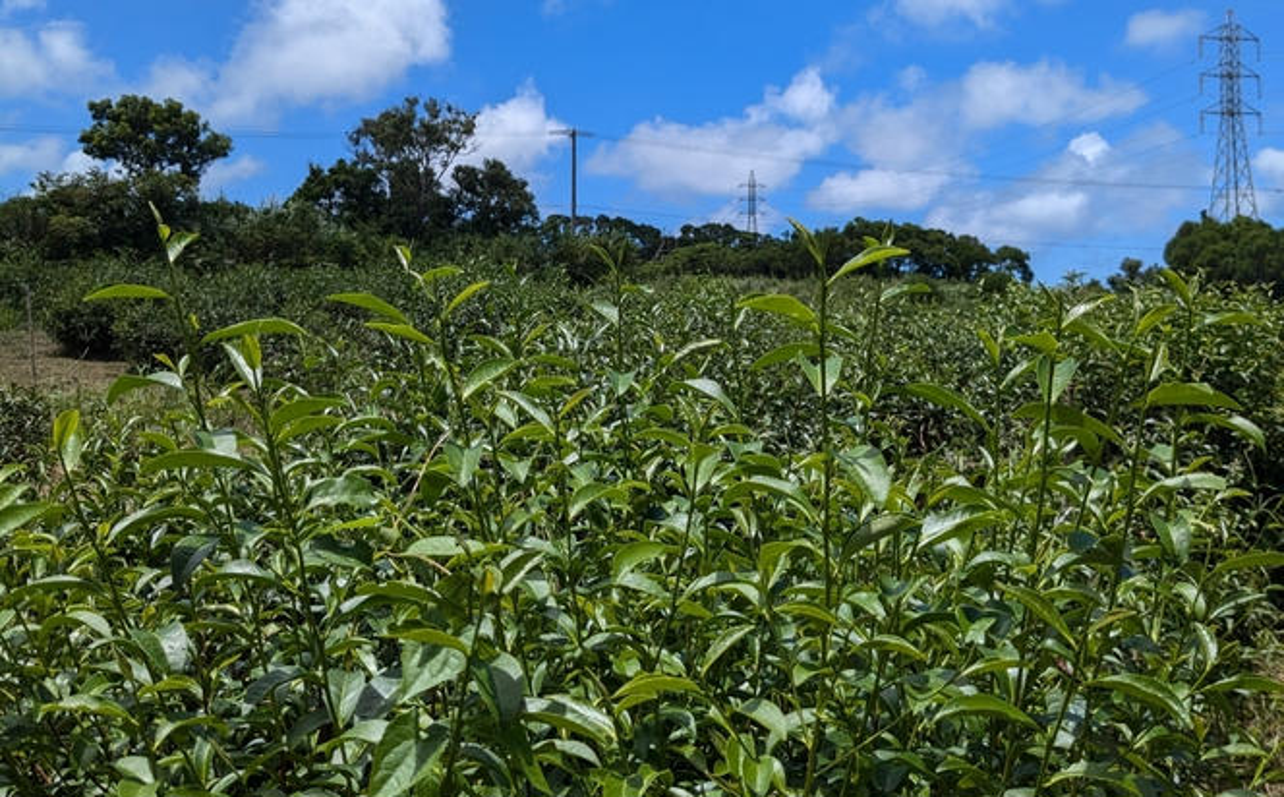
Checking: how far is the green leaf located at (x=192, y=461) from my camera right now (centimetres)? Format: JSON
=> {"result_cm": 98.3}
